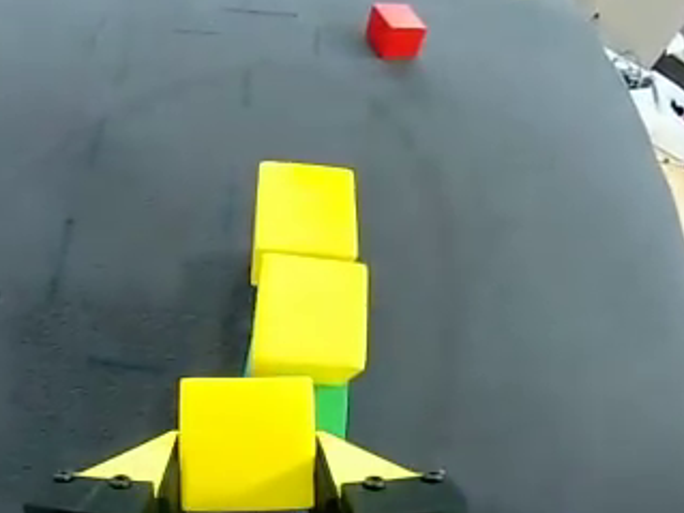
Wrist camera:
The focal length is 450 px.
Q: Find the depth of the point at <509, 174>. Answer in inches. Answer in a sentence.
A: From the viewpoint of this photo, the point at <509, 174> is 11 inches away.
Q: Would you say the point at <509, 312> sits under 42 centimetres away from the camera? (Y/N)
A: Y
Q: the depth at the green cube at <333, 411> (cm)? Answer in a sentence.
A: From the lens, the green cube at <333, 411> is about 14 centimetres away.
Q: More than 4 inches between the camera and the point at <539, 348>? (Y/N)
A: Y
